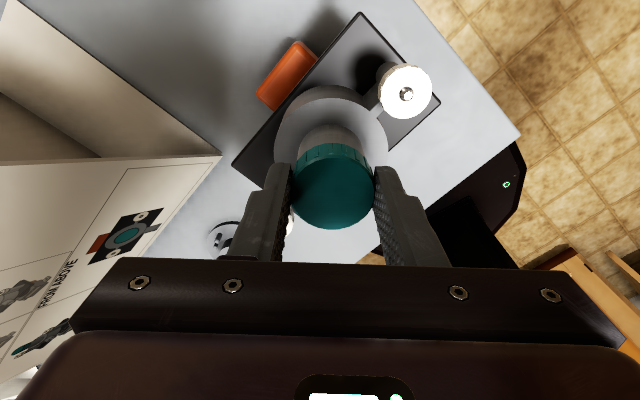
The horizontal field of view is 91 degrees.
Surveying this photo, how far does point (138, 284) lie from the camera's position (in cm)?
7.0

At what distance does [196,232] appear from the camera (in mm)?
358

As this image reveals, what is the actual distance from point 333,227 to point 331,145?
0.137ft

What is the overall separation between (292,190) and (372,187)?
3.8 centimetres

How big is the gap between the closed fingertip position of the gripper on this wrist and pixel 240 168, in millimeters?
101

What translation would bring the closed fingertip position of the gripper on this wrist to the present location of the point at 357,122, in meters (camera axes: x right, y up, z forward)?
(0.015, 0.035, 0.019)

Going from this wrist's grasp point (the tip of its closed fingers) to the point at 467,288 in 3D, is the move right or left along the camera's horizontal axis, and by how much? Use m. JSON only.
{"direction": "right", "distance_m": 0.027}

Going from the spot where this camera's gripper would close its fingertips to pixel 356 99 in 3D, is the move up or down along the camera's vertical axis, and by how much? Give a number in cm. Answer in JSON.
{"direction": "up", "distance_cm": 4.9}

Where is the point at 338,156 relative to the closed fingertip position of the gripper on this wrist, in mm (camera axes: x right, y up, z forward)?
(2, 10, -21)

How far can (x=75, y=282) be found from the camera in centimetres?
30.9

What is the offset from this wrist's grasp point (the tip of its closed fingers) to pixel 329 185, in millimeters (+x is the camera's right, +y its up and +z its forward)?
(-2, -3, -14)

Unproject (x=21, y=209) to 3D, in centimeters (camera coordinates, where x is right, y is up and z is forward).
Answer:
(-17.5, -0.6, 18.5)

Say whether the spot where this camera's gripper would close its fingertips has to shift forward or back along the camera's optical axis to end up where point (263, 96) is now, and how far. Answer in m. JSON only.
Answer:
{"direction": "forward", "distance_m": 0.083}

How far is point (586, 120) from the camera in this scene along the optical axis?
1051 millimetres

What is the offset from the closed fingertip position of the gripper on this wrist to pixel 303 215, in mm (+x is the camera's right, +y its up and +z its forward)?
(-15, -17, -5)

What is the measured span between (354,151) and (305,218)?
41 mm

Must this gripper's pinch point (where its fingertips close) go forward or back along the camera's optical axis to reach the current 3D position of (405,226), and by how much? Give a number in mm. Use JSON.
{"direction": "back", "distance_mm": 50}

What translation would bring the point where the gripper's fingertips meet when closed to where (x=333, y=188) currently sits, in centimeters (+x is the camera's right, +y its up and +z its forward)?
(0.0, -0.4, -1.3)

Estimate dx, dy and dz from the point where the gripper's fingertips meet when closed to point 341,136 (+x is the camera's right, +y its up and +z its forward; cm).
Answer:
(0.5, 2.4, 0.4)

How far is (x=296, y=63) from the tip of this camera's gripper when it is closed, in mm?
117
